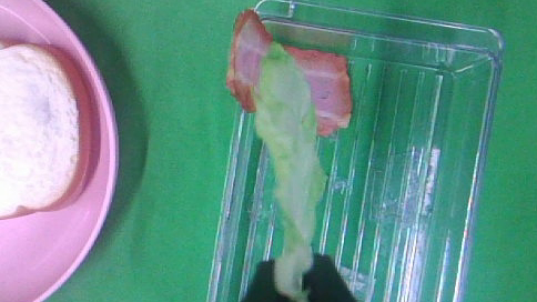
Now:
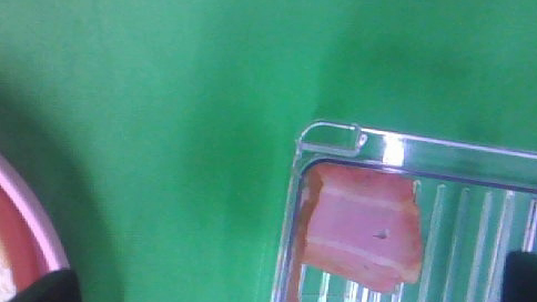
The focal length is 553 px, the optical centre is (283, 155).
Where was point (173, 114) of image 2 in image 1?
[180, 14]
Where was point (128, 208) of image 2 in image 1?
[150, 77]
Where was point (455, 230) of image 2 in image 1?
[379, 97]
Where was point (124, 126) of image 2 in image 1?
[148, 21]
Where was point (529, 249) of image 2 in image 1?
[435, 112]
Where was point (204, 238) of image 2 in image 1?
[201, 99]
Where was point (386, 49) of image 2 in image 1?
out of view
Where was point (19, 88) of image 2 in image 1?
out of view
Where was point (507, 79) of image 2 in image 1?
out of view
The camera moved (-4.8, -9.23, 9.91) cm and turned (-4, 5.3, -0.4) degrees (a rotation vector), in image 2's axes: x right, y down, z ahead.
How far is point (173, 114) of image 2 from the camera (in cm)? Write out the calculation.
In image 1: (180, 14)
Lens distortion: small
Without the rotation = (180, 14) rotated by (4, -5.3, 0.4) degrees = (124, -33)
Disparity in y = -33 − 114 = -147 px
Pixels from centre = -33 − 155 = -188 px
Depth = (focal length × move down − pixels from centre × move ahead) / disparity = (553 × (-9.23) − (-188) × 9.91) / (-147) = (-5104.19 − (-1863.08)) / (-147) = -3241.11 / (-147) = 22.0 cm
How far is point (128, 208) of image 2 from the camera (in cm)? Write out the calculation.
In image 1: (150, 77)
Lens distortion: small
Without the rotation = (150, 77) rotated by (4, -5.3, 0.4) degrees = (93, 33)
Disparity in y = 33 − 208 = -175 px
Pixels from centre = 33 − 155 = -122 px
Depth = (focal length × move down − pixels from centre × move ahead) / disparity = (553 × (-9.23) − (-122) × 9.91) / (-175) = (-5104.19 − (-1209.02)) / (-175) = -3895.17 / (-175) = 22.3 cm
